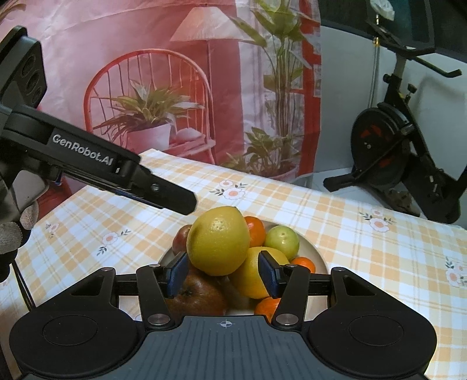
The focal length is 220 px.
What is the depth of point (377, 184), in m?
1.05
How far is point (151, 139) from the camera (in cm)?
64.0
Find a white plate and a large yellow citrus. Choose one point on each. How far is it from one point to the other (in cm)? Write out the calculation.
White plate: pixel (240, 305), depth ≈ 21.4 cm
Large yellow citrus: pixel (218, 240), depth ≈ 17.4 cm
Difference in the image plane ≈ 8.1 cm
Depth difference = 21.4 - 17.4 = 4.0 cm
Distance = √(difference in the image plane² + depth difference²) = √(8.1² + 4.0²) = 9.0 cm
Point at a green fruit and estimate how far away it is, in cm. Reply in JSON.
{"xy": [281, 238], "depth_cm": 23.3}
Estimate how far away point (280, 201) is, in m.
0.37
